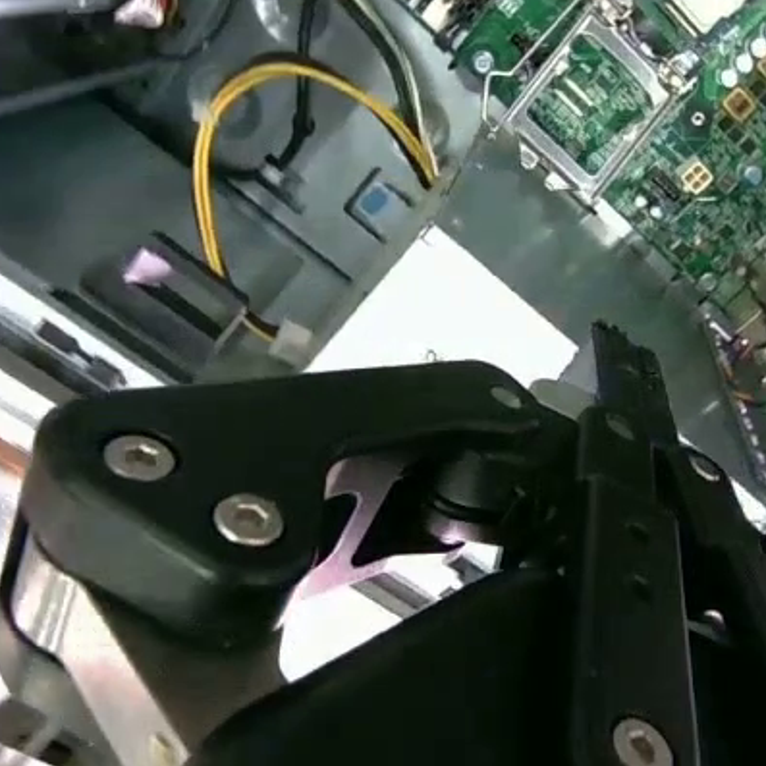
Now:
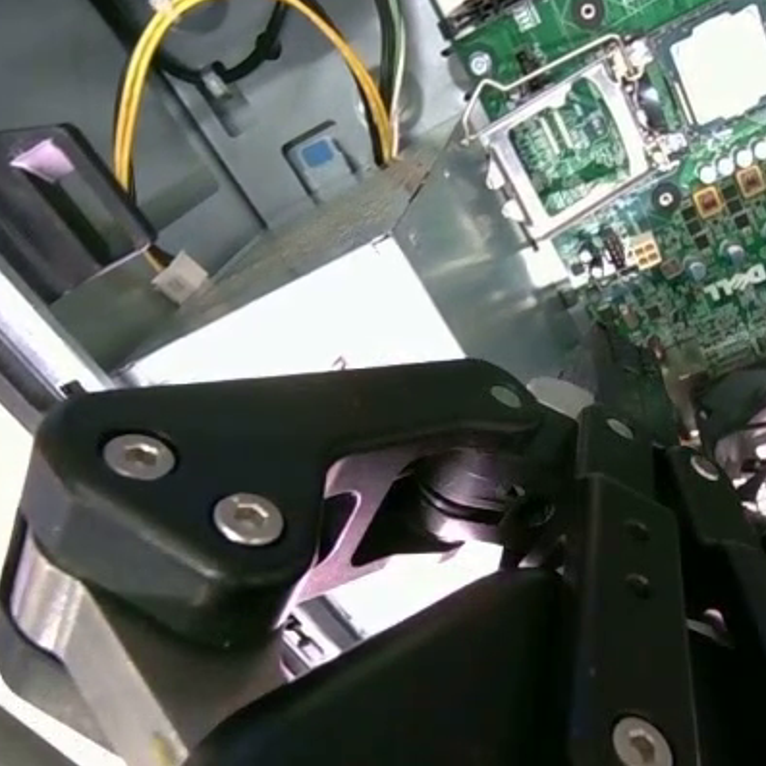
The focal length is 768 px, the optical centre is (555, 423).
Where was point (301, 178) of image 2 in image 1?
[369, 228]
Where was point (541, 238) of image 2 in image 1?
[594, 200]
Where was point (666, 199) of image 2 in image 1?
[698, 118]
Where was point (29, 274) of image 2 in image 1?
[165, 367]
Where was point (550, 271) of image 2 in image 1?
[615, 228]
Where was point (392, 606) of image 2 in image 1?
hidden
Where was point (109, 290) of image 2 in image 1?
[236, 370]
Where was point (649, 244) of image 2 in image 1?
[696, 166]
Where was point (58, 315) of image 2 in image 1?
hidden
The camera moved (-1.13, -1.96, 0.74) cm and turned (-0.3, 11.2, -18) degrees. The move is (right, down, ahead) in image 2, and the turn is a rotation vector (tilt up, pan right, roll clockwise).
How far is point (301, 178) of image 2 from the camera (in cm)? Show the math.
Match in image 1: (369, 228)
Lens distortion: small
Without the rotation = (369, 228) rotated by (0.3, -11.2, 18) degrees = (279, 136)
Parallax in y = 136 − 178 = -42 px
Pixels from centre = 136 − 423 = -287 px
Depth = (focal length × move down − pixels from centre × move ahead) / parallax = (768 × (-1.96) − (-287) × 0.74) / (-42) = (-1505.28 − (-212.38)) / (-42) = -1292.9 / (-42) = 30.8 cm
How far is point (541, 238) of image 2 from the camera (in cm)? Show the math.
Match in image 1: (594, 200)
Lens distortion: small
Without the rotation = (594, 200) rotated by (0.3, -11.2, 18) degrees = (514, 195)
Parallax in y = 195 − 238 = -43 px
Pixels from centre = 195 − 423 = -228 px
Depth = (focal length × move down − pixels from centre × move ahead) / parallax = (768 × (-1.96) − (-228) × 0.74) / (-43) = (-1505.28 − (-168.72)) / (-43) = -1336.56 / (-43) = 31.1 cm
